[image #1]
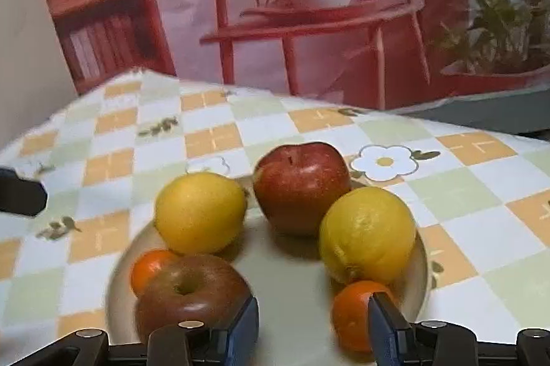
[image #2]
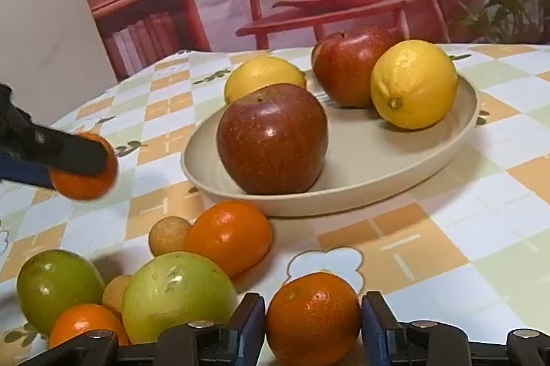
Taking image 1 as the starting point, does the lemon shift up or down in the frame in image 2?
up

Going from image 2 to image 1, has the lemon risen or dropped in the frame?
dropped

